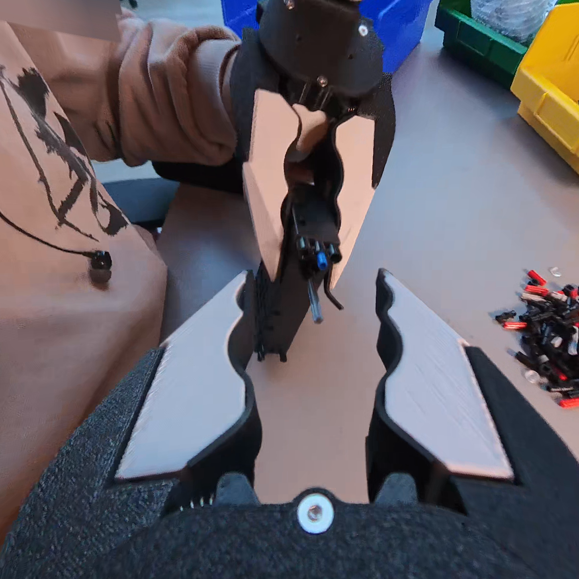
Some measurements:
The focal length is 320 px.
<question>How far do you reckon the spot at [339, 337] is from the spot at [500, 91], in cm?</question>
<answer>About 45.2 cm.</answer>
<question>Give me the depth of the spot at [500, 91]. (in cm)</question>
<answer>Depth: 43.9 cm.</answer>
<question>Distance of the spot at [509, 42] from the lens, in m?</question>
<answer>The camera is 0.406 m from the spot at [509, 42].</answer>
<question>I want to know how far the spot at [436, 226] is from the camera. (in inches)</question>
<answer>I'd estimate 11.9 in.</answer>
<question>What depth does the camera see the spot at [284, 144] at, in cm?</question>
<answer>Somewhere near 17.8 cm.</answer>
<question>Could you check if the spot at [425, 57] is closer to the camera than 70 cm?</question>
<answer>Yes</answer>
